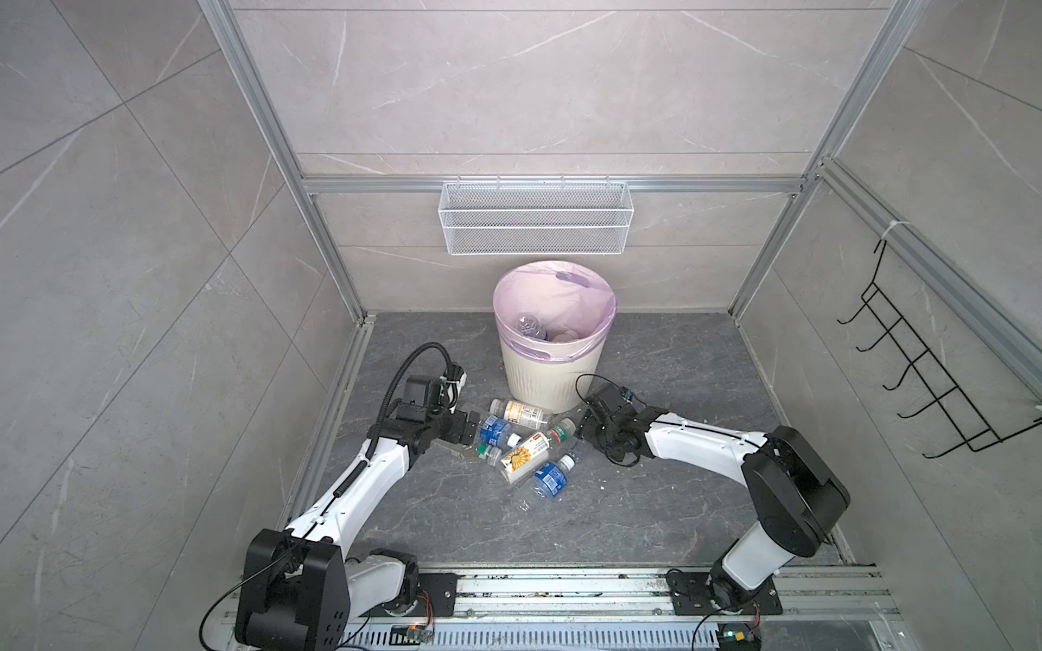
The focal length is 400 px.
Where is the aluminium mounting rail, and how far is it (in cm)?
(840, 596), 76.6 cm
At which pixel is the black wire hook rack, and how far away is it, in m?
(877, 299), 0.773 m
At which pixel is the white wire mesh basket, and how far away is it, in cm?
(574, 223), 89.8 cm
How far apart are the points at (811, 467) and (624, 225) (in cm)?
60.5
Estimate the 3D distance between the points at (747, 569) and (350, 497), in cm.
58.9
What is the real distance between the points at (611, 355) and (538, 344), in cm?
41.9
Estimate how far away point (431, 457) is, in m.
0.935
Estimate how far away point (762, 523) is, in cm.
49.7
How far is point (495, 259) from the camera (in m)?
1.111
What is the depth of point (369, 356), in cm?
112.9
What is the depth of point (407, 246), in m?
1.089
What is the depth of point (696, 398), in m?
1.038
